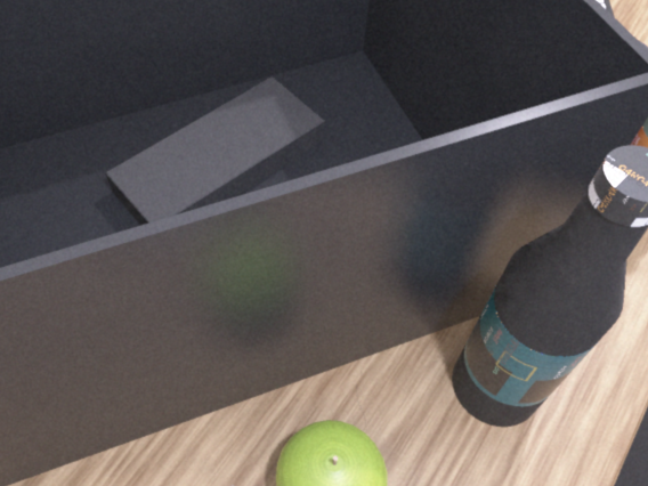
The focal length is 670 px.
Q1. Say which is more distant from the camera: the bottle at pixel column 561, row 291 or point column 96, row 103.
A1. Point column 96, row 103

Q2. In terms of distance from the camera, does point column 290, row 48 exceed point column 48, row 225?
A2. Yes

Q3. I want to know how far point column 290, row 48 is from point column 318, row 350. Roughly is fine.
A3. 31cm

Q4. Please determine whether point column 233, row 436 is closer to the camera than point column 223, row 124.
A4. Yes

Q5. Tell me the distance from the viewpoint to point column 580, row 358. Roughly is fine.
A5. 38cm

